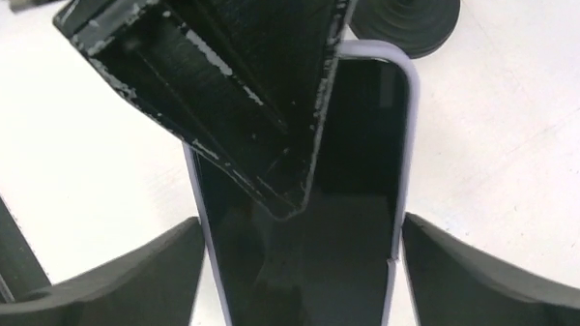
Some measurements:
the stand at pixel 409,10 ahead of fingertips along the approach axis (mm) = 252
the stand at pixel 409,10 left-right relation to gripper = right
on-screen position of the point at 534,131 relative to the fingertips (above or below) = above
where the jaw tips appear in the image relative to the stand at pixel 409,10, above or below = below
